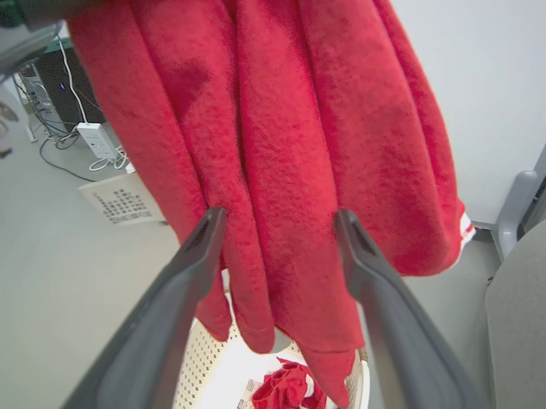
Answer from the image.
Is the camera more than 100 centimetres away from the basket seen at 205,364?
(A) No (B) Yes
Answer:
A
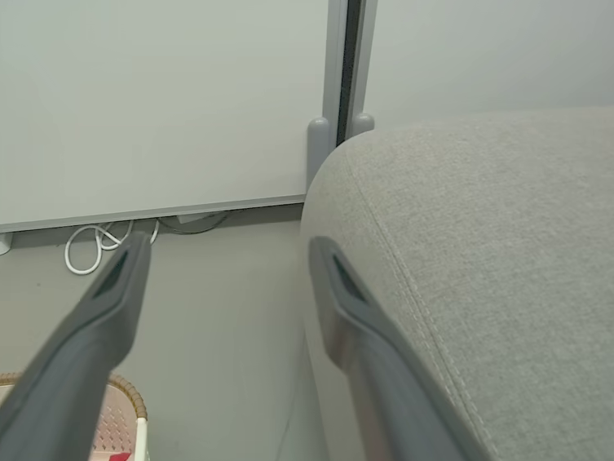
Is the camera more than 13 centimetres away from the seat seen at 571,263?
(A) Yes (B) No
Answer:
A
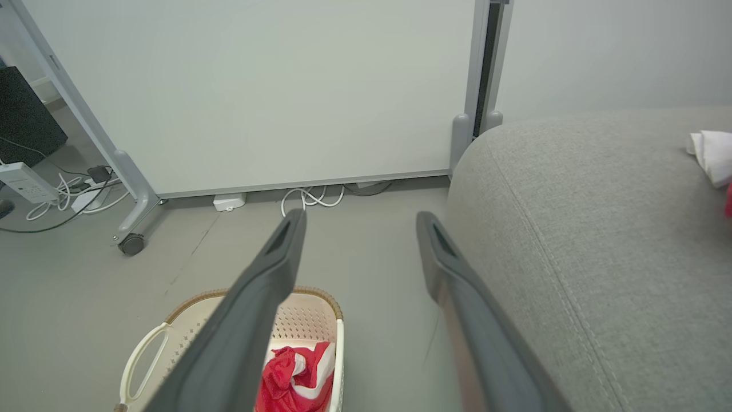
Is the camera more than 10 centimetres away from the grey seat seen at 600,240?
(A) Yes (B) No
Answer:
A
